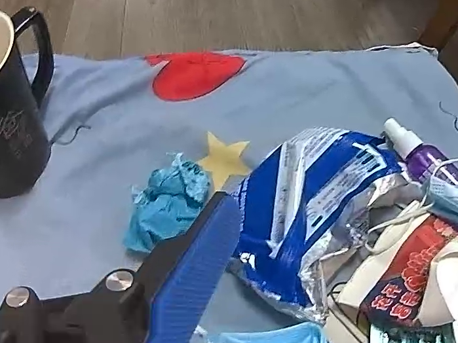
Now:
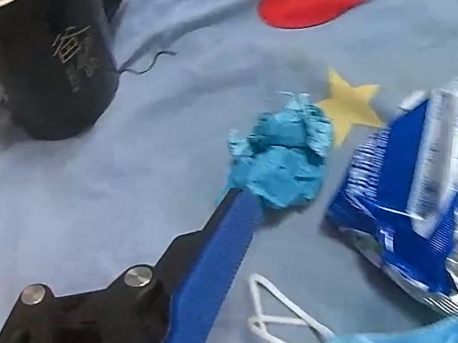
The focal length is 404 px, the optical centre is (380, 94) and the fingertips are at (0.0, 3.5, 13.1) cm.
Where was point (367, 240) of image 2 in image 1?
[236, 263]
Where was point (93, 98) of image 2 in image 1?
[31, 164]
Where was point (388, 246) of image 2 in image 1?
[252, 268]
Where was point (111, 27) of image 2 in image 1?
[41, 108]
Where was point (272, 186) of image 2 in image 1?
[158, 224]
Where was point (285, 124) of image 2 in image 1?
[168, 178]
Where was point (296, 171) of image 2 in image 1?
[178, 213]
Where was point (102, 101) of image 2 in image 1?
[38, 166]
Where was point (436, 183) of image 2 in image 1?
[285, 216]
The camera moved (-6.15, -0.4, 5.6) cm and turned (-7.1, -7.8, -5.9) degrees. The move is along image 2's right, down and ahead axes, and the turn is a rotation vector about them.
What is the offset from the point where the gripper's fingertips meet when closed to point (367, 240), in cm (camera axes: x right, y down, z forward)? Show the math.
Match in image 1: (236, 263)
Lens distortion: too large to triangulate
Depth by eye ≈ 19.5 cm
Right of the camera ≈ -0.7 cm
Down from the camera ≈ 7.4 cm
From the fingertips = (right, down, depth) - fingertips = (-0.7, 7.4, 19.5) - (0.0, 3.5, 13.1) = (-0.7, 3.9, 6.4) cm
Between the fingers? no
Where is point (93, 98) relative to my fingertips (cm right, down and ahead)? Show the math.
Match in image 1: (31, 164)
Lens distortion: too large to triangulate
Depth by eye ≈ 17.7 cm
Right of the camera ≈ -15.5 cm
Down from the camera ≈ 0.2 cm
From the fingertips = (right, down, depth) - fingertips = (-15.5, 0.2, 17.7) - (0.0, 3.5, 13.1) = (-15.5, -3.3, 4.6) cm
Between the fingers? no
